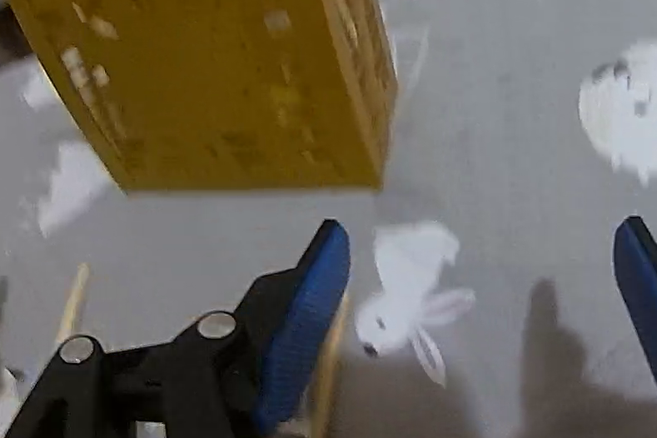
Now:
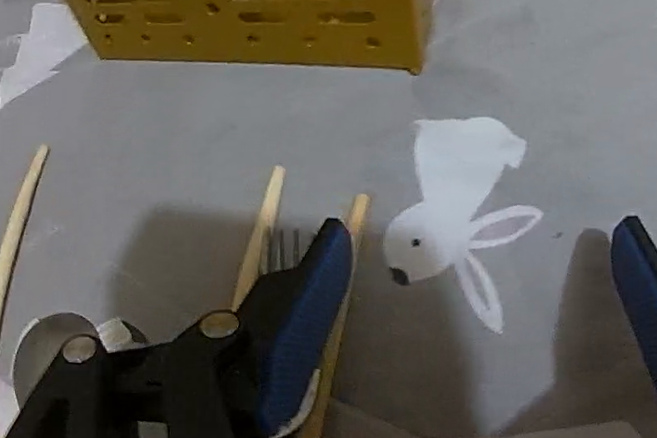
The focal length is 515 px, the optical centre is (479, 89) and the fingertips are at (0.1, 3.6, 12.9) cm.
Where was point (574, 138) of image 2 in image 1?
[504, 230]
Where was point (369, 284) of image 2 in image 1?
[349, 354]
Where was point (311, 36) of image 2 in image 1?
[291, 167]
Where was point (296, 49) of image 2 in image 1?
[280, 178]
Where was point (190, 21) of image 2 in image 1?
[194, 160]
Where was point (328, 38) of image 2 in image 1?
[304, 168]
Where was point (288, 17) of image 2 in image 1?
[271, 155]
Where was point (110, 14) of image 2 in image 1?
[130, 157]
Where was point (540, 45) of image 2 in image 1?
[476, 154]
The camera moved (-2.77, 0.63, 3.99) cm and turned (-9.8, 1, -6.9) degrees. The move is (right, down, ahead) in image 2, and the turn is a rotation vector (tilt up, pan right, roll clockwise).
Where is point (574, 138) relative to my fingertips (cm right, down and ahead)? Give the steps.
Match in image 1: (504, 230)
Lens distortion: small
Corrected for the turn = (504, 230) rotated by (9.8, -1, 6.9) degrees = (483, 140)
Shift in x = 483 - 574 = -91 px
Pixels from centre = 483 - 479 = 4 px
Depth = (focal length × move right - pixels from centre × move ahead) / shift = (515 × (-2.77) - 4 × 3.99) / (-91) = (-1426.55 - 15.96) / (-91) = -1442.51 / (-91) = 15.9 cm
Right of the camera = (x - centre x) × depth / focal length = (574 - 479) × 15.9 / 515 = 2.9 cm
Down from the camera = (y - centre y) × depth / focal length = (138 - 89) × 15.9 / 515 = 1.5 cm
Offset = (right, down, depth) - fingertips = (2.9, 1.5, 15.9) - (0.1, 3.6, 12.9) = (2.8, -2.1, 3.0) cm
Would closing now pinch that exact spot? no
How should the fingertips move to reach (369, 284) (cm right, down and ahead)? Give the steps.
Match in image 1: (349, 354)
Lens distortion: too large to triangulate
Estimated depth ≈ 12.3 cm
Right of the camera ≈ -2.8 cm
Down from the camera ≈ 5.0 cm
Offset = (right, down, depth) - fingertips = (-2.8, 5.0, 12.3) - (0.1, 3.6, 12.9) = (-2.9, 1.4, -0.6) cm
Would closing now pinch that exact spot? maybe
